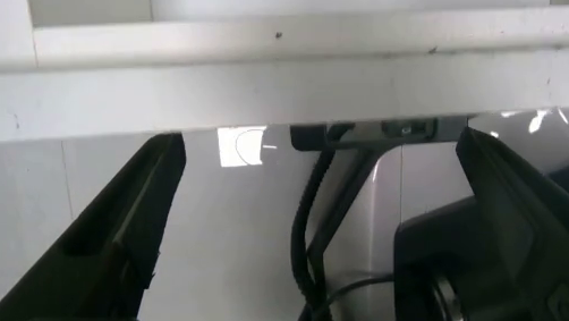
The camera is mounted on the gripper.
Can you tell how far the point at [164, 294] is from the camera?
64.7 centimeters

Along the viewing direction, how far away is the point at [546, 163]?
43.1 centimeters

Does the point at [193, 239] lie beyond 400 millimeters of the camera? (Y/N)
Y

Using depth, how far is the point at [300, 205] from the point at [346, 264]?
12.1 centimeters

